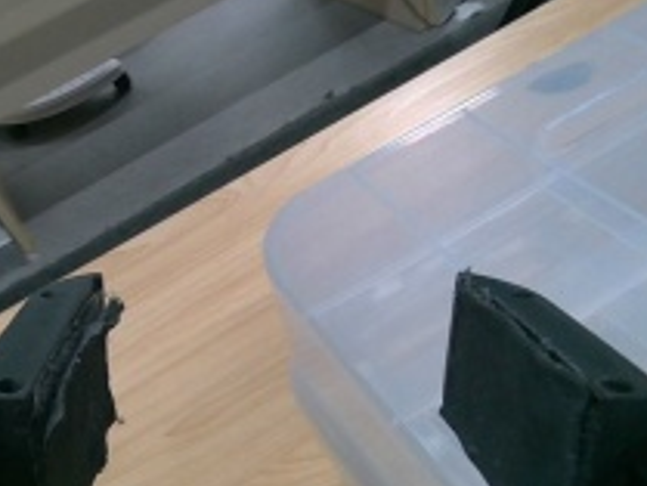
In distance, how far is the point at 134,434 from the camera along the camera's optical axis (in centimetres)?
38.4

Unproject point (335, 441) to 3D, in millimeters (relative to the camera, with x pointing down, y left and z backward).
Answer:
(73, -4, -247)

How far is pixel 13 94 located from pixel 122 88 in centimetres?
65.6

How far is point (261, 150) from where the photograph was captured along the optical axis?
5.272ft

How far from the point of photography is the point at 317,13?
2.028 m

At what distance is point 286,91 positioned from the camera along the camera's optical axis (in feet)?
5.796

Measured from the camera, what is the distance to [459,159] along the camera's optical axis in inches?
9.17

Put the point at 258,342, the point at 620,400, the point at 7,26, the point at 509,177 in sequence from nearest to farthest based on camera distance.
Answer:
the point at 620,400, the point at 509,177, the point at 258,342, the point at 7,26

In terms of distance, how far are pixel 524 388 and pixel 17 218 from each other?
5.062 ft

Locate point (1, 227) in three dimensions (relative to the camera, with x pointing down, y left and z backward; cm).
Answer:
(-3.7, 71.5, -140.6)

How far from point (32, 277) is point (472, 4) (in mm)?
1318

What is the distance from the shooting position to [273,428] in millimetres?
373

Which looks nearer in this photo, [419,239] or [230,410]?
[419,239]

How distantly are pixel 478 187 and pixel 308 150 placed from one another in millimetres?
337

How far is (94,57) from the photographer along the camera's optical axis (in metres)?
1.376

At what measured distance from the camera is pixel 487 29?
178.1 cm

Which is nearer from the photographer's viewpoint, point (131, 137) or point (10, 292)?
point (10, 292)

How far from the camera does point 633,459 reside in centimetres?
7.7

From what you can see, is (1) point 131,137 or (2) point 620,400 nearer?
(2) point 620,400

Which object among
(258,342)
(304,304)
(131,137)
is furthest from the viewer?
(131,137)

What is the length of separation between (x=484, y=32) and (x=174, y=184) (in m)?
0.852

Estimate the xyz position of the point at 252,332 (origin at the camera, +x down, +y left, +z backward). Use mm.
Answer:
(57, 46, -426)
